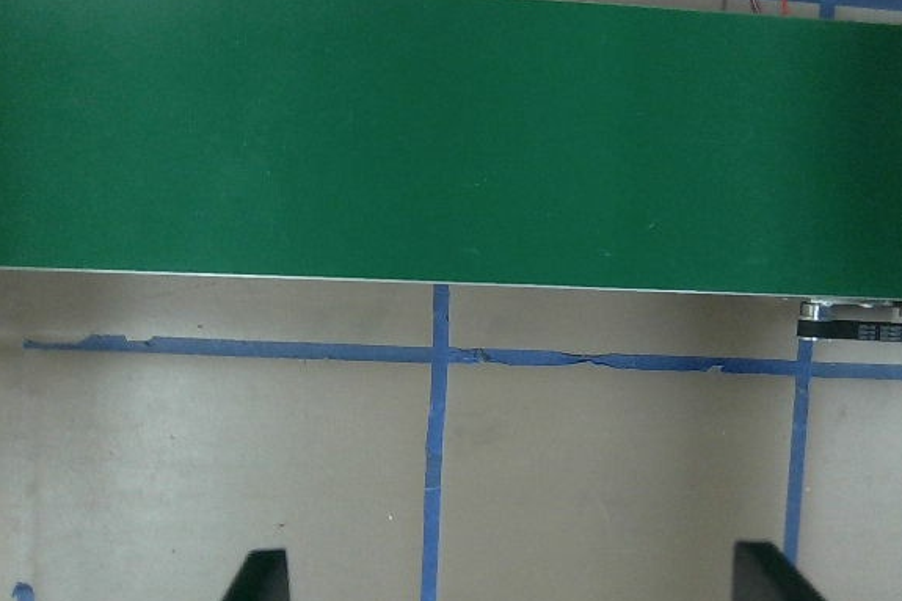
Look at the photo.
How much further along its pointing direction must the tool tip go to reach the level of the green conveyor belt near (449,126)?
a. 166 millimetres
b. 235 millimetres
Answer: b. 235 millimetres
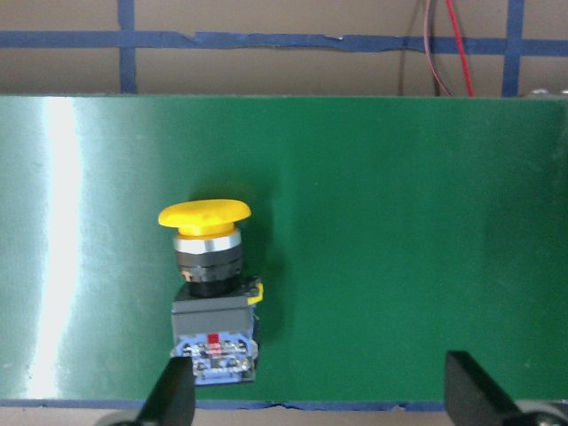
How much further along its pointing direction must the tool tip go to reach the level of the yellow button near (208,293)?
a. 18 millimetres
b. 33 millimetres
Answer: a. 18 millimetres
